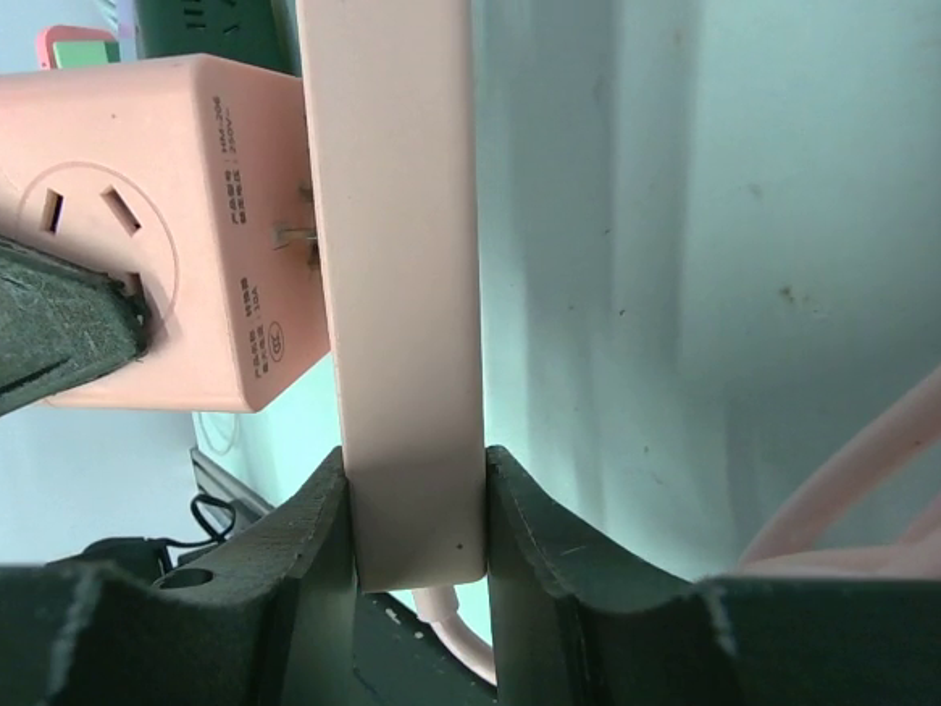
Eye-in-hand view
Compared with the jaws, is the cube located at (136, 226) on the left or the right?
Left

How far away along the pointing direction is the cube located at (136, 226) from the gripper fingertips, in cm?
Roughly 0.5cm

How far apart sideways are the gripper tips and the strip located at (394, 243), and in what direction, in cm?
0.4cm to the left

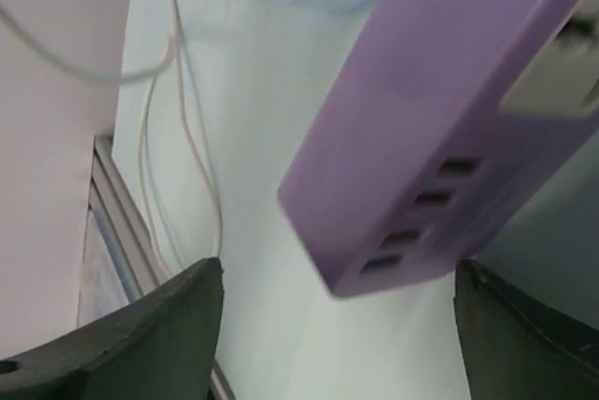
Compared with the jaws, is the purple power strip located at (501, 57) on the left or the right?
Right

